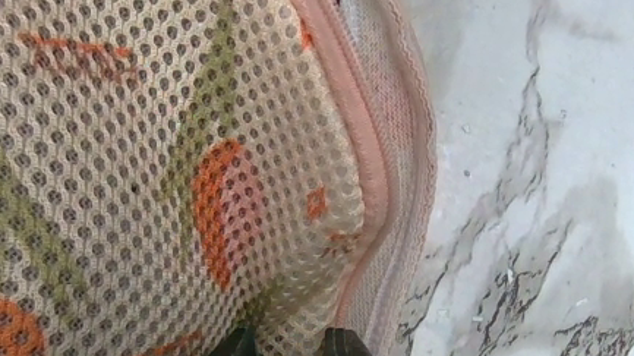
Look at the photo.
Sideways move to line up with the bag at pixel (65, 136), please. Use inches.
1.5 inches to the left
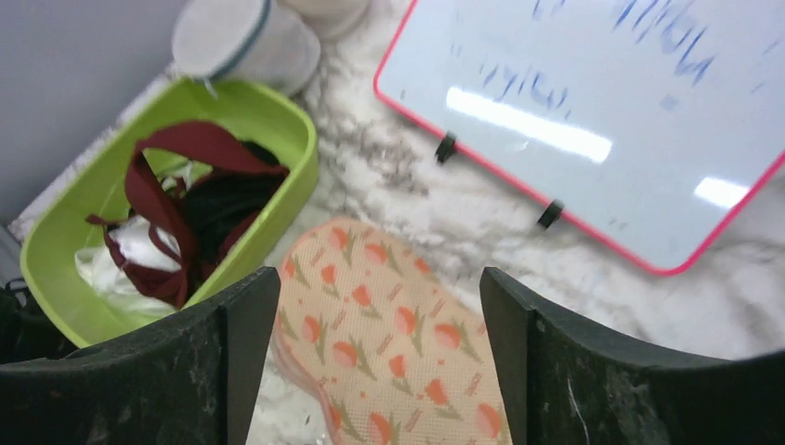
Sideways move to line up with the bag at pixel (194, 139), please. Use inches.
8.1 inches to the left
